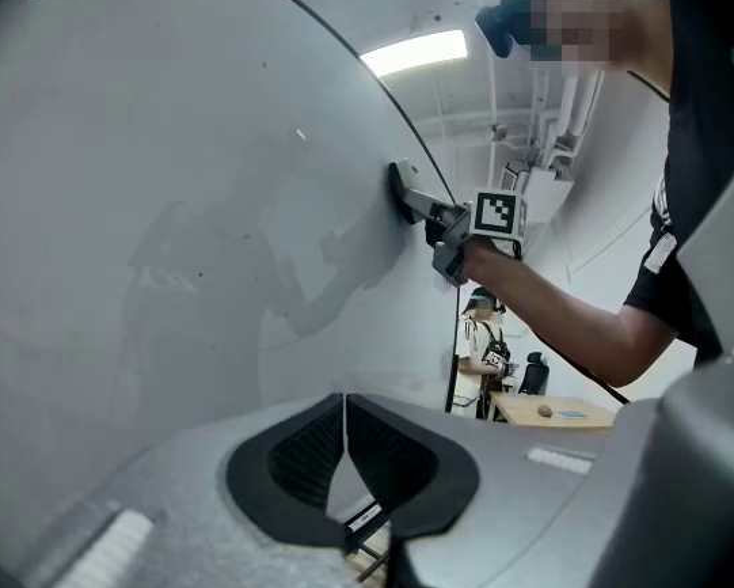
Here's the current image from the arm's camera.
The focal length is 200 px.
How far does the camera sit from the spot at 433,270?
The camera is 54 cm from the spot at 433,270.
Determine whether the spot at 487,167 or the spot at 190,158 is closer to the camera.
That's the spot at 190,158.
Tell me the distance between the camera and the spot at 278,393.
Roughly 19 cm.
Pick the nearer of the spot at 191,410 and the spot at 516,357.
The spot at 191,410 sits closer.
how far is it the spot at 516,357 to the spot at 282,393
They're about 493 cm apart.
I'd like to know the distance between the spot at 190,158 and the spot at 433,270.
About 54 cm, straight-line.
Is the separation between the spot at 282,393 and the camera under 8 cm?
no
